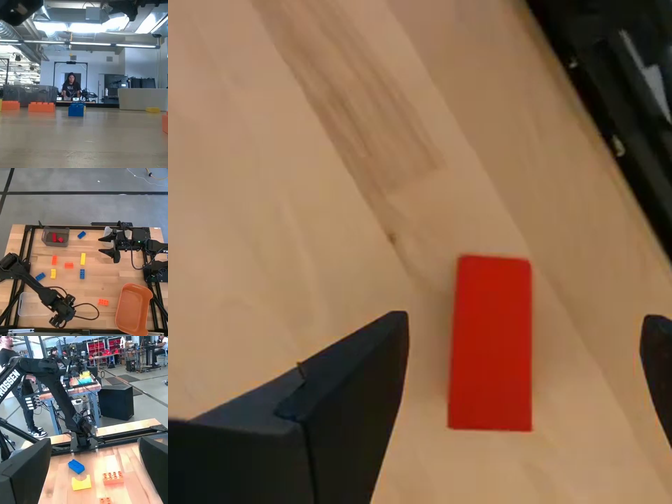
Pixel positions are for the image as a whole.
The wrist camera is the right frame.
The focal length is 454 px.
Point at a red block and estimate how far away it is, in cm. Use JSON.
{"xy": [493, 343], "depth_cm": 17.8}
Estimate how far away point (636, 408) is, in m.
0.195
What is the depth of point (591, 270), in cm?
19.4
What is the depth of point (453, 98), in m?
0.188
